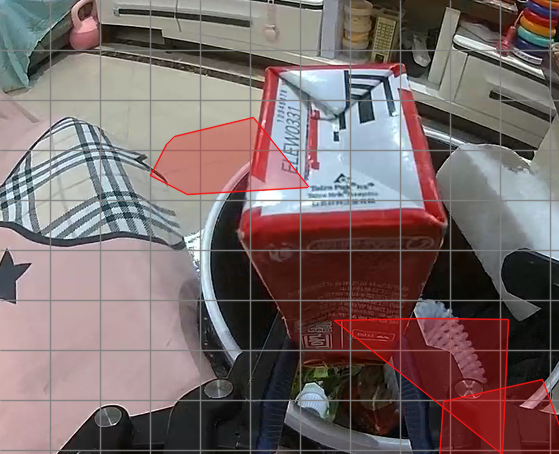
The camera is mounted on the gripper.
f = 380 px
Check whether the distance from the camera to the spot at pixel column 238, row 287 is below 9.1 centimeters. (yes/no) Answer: No
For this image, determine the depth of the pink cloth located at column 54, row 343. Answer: 17.3 centimeters
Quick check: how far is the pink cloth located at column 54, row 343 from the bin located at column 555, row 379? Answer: 24.7 centimeters
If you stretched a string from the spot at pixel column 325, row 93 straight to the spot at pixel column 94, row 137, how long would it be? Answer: 28.6 centimeters
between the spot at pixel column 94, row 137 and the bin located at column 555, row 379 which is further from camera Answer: The spot at pixel column 94, row 137
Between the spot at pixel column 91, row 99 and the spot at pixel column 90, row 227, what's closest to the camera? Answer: The spot at pixel column 90, row 227
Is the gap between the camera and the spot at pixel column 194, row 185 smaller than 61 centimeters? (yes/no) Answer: No
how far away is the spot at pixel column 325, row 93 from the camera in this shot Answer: 7.3 centimeters
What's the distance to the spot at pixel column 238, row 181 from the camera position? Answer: 20.7 centimeters
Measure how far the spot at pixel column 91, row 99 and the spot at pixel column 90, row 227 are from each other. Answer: 129.1 centimeters
